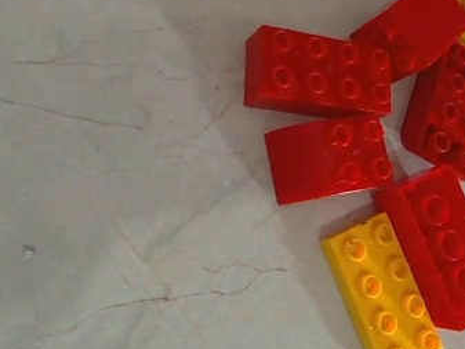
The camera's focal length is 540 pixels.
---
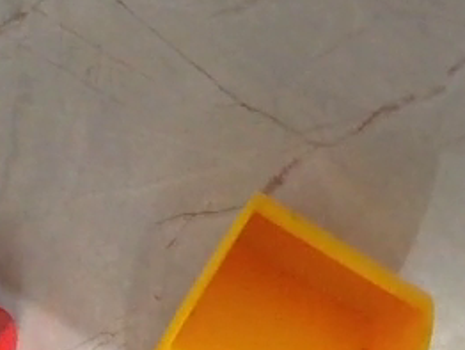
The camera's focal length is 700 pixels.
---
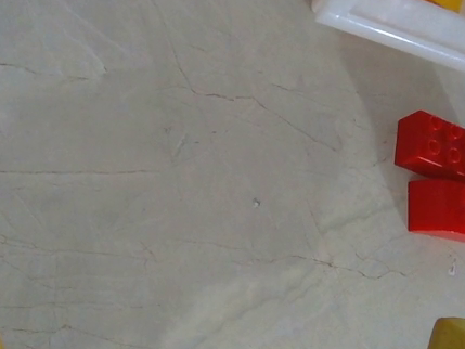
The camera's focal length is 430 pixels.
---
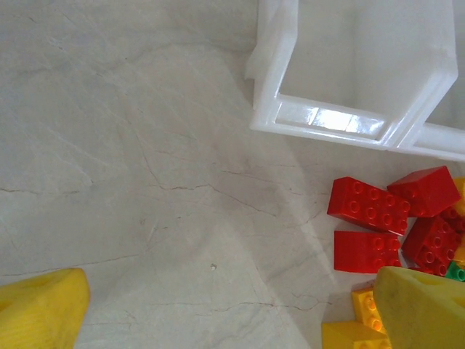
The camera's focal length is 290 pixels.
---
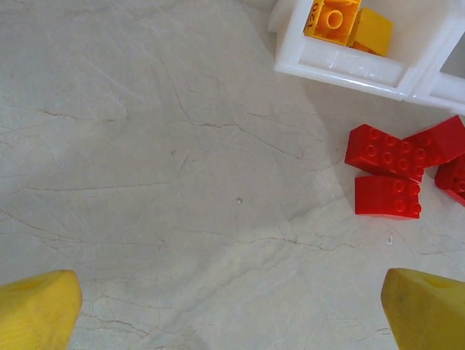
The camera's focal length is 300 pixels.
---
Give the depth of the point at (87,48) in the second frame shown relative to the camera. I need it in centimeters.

12.6

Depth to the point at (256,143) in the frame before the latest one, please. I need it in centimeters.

23.4

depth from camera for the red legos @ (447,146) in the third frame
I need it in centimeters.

26.3

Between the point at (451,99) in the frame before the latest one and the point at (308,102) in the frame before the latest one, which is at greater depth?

point at (451,99) in the frame before the latest one

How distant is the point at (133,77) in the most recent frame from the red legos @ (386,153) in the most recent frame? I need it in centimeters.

21.1

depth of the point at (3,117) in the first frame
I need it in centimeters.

20.1

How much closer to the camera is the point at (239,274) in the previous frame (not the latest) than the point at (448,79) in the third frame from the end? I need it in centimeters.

9.3

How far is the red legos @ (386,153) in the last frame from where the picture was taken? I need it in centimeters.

24.8

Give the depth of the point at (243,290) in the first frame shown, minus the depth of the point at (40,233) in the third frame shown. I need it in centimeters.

3.9

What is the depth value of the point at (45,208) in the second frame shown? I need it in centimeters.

13.7

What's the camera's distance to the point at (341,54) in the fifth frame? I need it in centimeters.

22.9

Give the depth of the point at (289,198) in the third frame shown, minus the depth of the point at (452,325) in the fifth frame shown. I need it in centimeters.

17.2

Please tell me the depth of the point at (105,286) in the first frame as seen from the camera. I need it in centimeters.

20.7

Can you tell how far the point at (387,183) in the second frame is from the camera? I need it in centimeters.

12.0

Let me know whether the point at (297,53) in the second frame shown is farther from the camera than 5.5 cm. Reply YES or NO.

YES

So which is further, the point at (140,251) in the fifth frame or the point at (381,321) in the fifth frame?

point at (381,321) in the fifth frame

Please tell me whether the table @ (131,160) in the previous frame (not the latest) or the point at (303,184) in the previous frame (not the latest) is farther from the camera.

point at (303,184) in the previous frame (not the latest)

